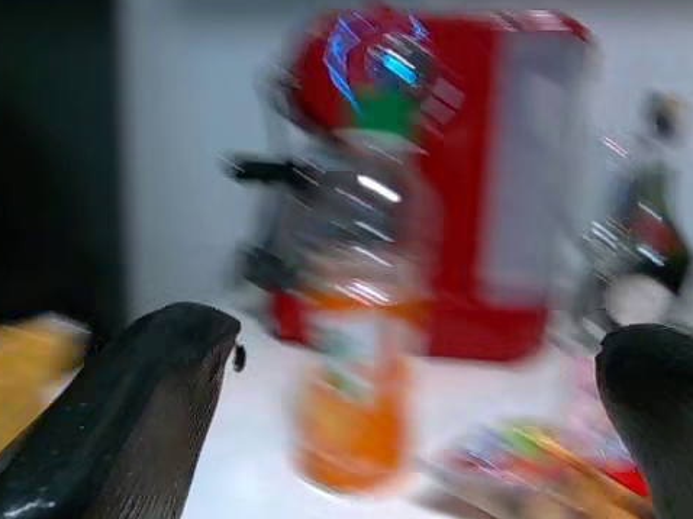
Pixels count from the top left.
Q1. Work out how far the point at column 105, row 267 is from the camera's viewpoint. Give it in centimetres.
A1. approx. 84.7 cm

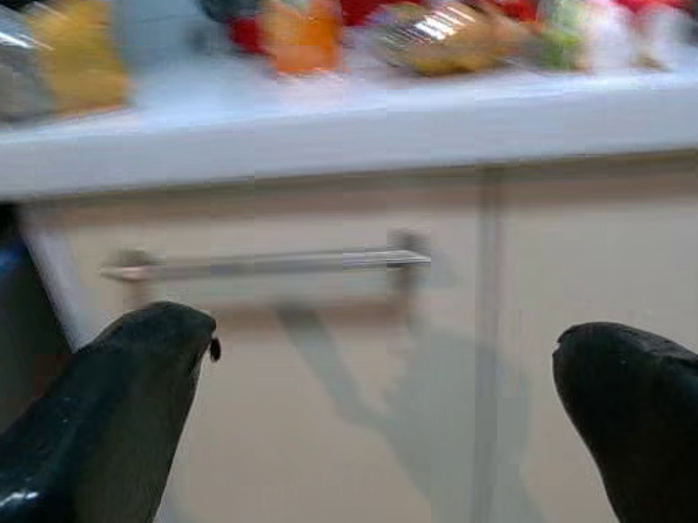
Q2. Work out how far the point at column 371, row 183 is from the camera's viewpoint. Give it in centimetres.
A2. approx. 34.0 cm

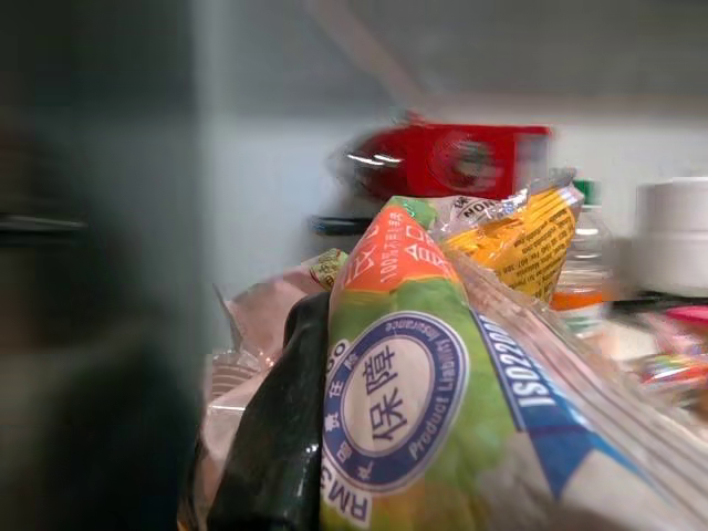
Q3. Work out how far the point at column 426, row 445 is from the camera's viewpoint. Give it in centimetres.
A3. approx. 6.0 cm

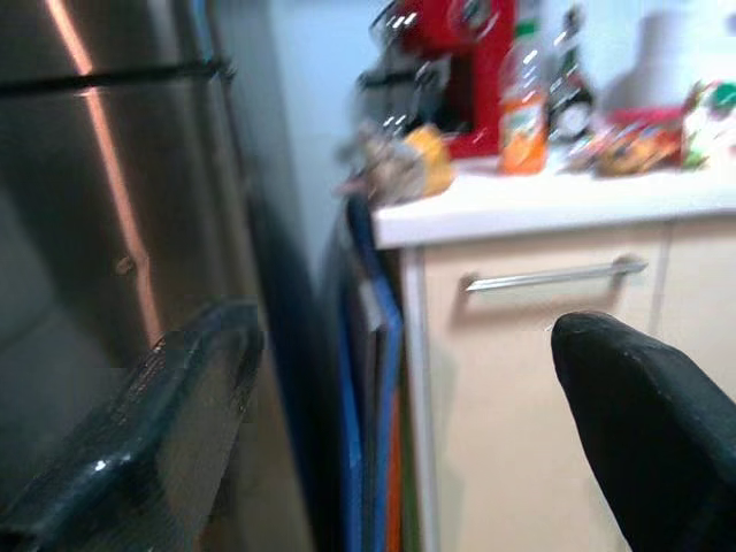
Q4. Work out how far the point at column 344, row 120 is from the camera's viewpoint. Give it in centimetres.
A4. approx. 94.5 cm

